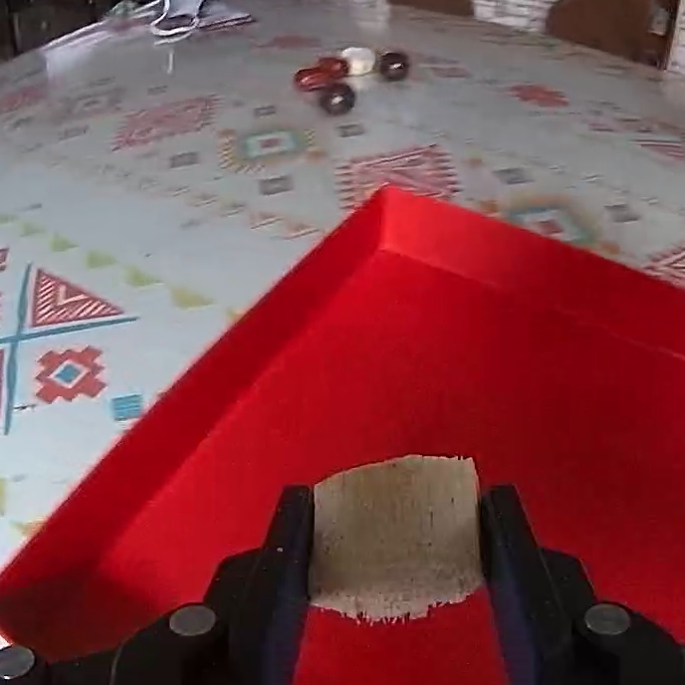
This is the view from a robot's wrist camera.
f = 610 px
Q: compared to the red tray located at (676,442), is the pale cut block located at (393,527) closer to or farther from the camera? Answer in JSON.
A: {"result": "closer"}
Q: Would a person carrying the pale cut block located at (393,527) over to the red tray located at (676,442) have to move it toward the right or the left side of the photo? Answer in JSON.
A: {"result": "right"}
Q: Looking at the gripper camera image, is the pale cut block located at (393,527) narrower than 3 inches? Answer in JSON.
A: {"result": true}
